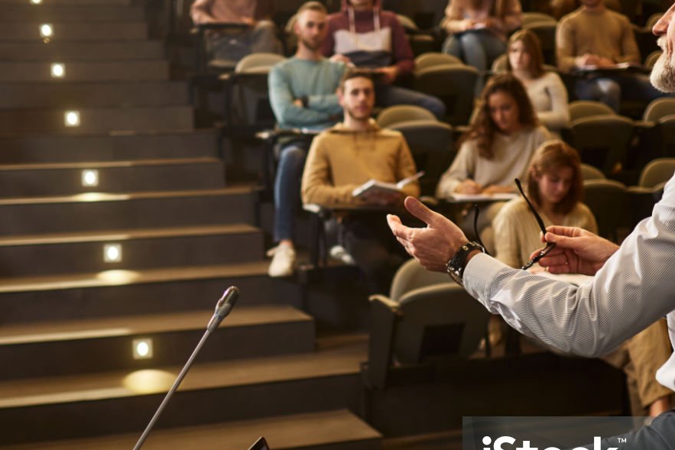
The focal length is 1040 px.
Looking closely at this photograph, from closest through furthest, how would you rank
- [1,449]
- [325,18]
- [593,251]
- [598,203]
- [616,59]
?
[593,251] → [1,449] → [598,203] → [325,18] → [616,59]

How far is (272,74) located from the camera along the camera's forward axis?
4.49m

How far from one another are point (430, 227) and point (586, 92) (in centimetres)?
434

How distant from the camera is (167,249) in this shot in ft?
13.3

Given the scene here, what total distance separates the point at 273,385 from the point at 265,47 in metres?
2.30

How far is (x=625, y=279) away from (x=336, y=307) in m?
2.79

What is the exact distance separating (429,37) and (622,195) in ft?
6.75

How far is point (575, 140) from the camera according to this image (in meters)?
4.60

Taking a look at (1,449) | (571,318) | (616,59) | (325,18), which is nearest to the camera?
(571,318)

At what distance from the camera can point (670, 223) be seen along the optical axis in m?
1.18

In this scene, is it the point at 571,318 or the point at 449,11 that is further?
the point at 449,11

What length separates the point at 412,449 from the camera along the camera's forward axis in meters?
3.38

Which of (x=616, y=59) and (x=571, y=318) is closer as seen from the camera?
(x=571, y=318)

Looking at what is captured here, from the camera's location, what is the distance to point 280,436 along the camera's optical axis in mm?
3160

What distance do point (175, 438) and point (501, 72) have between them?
211cm

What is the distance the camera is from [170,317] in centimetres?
372

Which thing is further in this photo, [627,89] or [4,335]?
[627,89]

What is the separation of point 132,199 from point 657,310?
3348 millimetres

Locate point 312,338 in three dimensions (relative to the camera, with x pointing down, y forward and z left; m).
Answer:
(0.41, 3.70, 0.09)

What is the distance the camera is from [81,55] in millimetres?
5650

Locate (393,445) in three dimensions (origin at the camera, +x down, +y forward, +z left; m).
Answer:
(0.73, 3.42, -0.18)

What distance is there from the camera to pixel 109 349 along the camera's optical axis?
3.47m

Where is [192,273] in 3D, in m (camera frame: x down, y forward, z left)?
(0.19, 3.90, 0.55)
